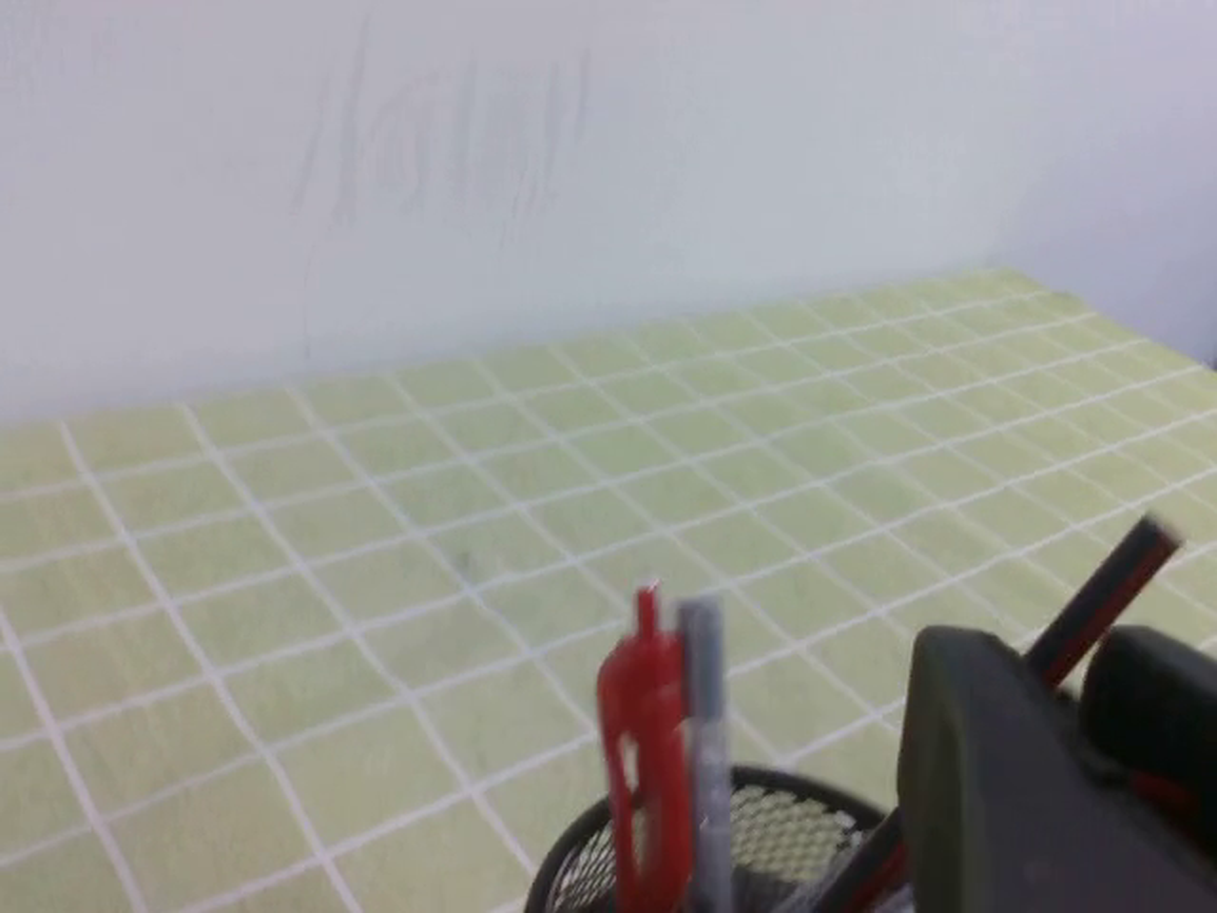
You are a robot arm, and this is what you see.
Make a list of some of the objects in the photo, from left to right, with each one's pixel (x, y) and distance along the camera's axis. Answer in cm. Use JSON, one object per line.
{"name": "red pen", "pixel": [639, 685], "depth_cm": 20.7}
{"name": "silver pen", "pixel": [700, 621], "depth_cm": 21.2}
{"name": "black mesh pen holder", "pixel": [788, 830], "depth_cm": 23.5}

